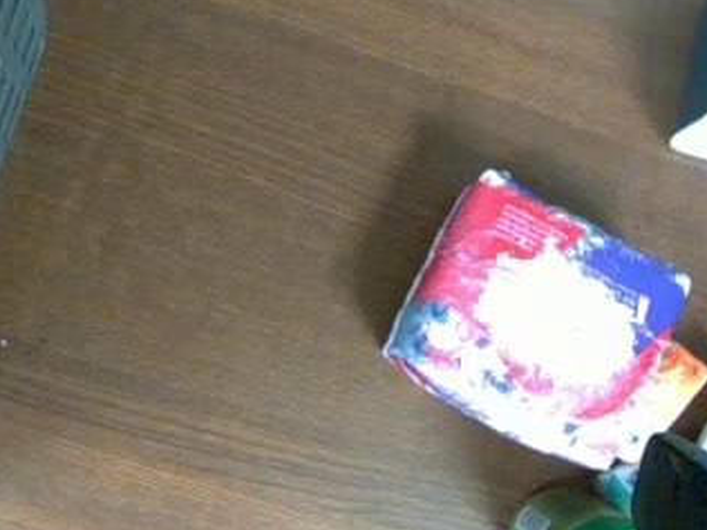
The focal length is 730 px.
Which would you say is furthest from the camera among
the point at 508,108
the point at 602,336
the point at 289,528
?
the point at 508,108

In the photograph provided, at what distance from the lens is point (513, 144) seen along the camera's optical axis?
1.542ft

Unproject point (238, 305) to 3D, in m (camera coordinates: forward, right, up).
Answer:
(0.435, -0.070, -0.024)

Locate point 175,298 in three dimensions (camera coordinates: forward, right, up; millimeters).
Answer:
(428, -107, -20)

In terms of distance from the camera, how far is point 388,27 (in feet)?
1.504

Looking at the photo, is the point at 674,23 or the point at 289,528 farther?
the point at 674,23

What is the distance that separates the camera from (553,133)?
18.70 inches

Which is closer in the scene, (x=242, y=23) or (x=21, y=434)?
(x=21, y=434)

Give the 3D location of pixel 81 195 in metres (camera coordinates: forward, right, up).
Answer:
(0.420, -0.163, 0.042)

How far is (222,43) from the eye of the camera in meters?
0.439

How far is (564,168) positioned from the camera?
47.5 cm

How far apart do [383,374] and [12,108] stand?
0.267 meters

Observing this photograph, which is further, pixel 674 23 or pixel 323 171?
pixel 674 23

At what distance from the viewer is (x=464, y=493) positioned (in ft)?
1.493

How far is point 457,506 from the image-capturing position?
45.4cm

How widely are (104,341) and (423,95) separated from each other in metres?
0.248

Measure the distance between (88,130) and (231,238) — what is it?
108 mm

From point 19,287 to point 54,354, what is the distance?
0.045m

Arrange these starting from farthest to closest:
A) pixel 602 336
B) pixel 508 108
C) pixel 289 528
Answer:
pixel 508 108 > pixel 289 528 > pixel 602 336

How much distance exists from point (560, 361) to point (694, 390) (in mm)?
108

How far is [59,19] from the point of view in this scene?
421mm

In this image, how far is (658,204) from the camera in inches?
19.13

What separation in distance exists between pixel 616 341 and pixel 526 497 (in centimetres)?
12.1
